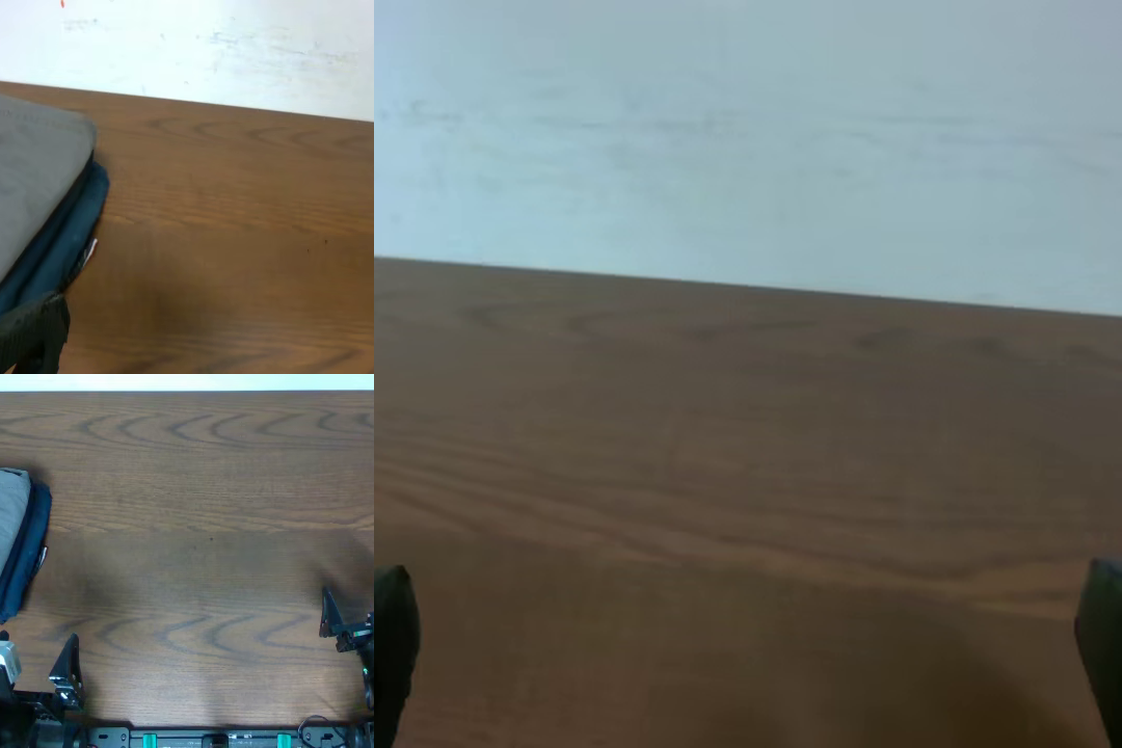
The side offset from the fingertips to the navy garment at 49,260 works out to 19 centimeters to the left.
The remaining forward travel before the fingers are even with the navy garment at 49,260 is 21 centimeters.
